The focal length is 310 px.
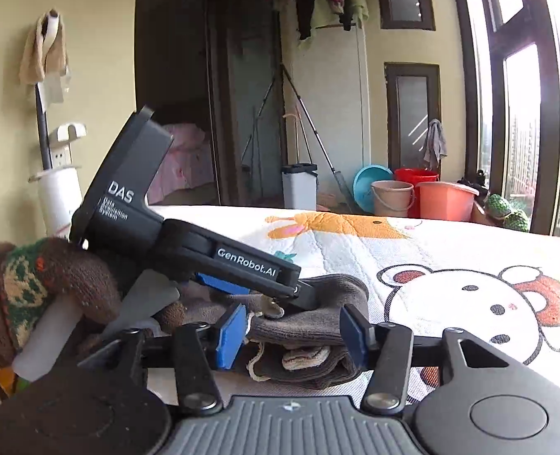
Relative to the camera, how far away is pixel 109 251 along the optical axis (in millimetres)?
173

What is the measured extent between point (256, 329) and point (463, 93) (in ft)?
8.156

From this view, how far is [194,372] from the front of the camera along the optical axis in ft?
0.219

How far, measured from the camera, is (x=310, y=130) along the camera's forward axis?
2399mm

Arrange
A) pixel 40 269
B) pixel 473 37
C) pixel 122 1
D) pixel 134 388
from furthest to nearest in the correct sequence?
pixel 473 37, pixel 122 1, pixel 40 269, pixel 134 388

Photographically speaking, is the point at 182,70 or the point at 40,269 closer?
the point at 40,269

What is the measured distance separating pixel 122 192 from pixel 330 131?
2370 millimetres

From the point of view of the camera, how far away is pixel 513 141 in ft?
4.075

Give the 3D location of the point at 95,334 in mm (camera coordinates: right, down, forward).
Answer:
(-112, 63, 155)

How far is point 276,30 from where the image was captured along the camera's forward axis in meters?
2.225

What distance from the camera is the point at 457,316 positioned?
24.4 centimetres

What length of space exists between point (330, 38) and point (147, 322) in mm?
2515

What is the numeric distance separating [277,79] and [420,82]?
3.793 ft

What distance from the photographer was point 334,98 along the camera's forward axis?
7.444 feet

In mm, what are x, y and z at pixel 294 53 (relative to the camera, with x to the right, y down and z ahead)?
(109, -1426, 2255)

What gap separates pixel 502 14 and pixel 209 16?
165.4cm

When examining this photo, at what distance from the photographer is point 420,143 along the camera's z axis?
2192mm

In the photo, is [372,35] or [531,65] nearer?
[531,65]

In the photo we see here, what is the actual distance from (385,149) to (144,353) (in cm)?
248.2

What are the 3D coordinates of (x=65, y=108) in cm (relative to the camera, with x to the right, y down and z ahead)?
(-64.3, -36.0, 71.3)

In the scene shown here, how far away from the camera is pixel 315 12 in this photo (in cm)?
184.3

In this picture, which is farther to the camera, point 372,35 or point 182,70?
point 372,35

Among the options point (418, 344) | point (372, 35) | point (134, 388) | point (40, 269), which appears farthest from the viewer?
point (372, 35)
